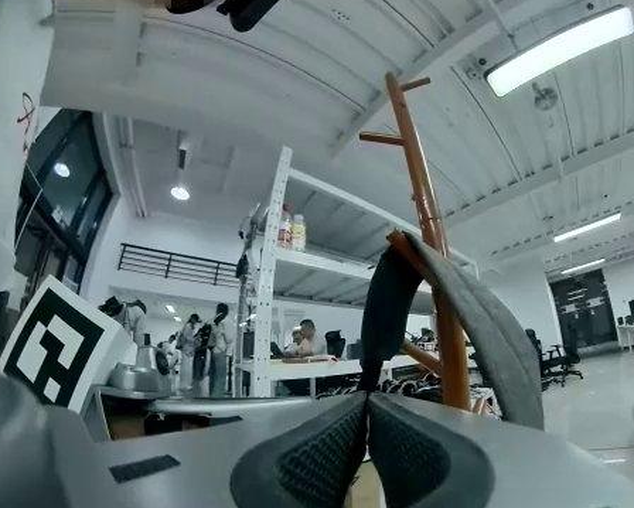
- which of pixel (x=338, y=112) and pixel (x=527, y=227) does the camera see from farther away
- Pixel (x=527, y=227) is the more distant one.
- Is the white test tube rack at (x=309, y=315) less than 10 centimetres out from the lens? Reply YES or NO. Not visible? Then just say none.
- none
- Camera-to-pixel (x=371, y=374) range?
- Depth: 21 centimetres.
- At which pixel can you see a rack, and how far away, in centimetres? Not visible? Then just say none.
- (x=423, y=190), 29 centimetres
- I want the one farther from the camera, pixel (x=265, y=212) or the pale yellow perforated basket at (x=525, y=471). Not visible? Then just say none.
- none
